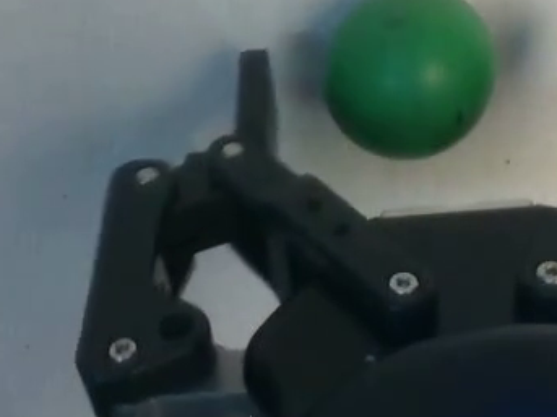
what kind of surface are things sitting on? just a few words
a plain, whitish surface
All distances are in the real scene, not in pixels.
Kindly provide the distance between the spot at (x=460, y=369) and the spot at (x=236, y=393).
About 42 mm
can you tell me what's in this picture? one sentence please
a black robotic gripper with silver screws is over a pale surface, with a shiny green ball near the top.
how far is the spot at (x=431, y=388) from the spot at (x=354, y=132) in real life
About 133 mm
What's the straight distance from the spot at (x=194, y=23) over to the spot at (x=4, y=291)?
About 110 mm
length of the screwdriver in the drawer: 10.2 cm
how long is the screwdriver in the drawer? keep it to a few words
10.2 cm
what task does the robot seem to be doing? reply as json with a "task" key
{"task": "reaching for or picking up a green ball"}
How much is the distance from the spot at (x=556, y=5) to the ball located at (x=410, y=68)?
About 60 mm
